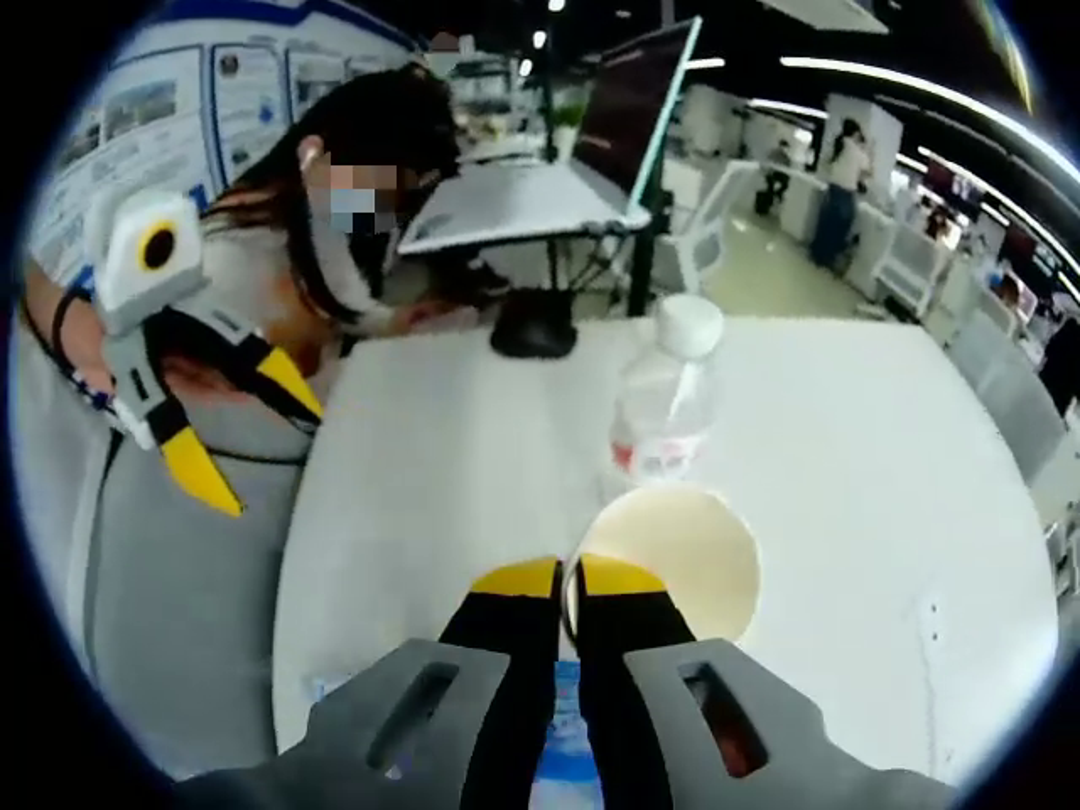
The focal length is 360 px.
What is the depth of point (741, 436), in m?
0.316
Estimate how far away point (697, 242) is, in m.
1.133
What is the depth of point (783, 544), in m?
0.235
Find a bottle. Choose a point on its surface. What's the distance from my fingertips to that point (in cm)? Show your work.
Where the fingertips would meet: at (586, 542), depth ≈ 12.8 cm
Bottle: at (665, 404), depth ≈ 17.5 cm
Ahead = object depth - fingertip depth = 17.5 - 12.8 = 4.7 cm
Right of the fingertips ≈ 4.4 cm
Down from the fingertips ≈ -5.1 cm
Straight-line distance = √(ahead² + right² + down²) = √(4.7² + 4.4² + (-5.1)²) = 8.2 cm
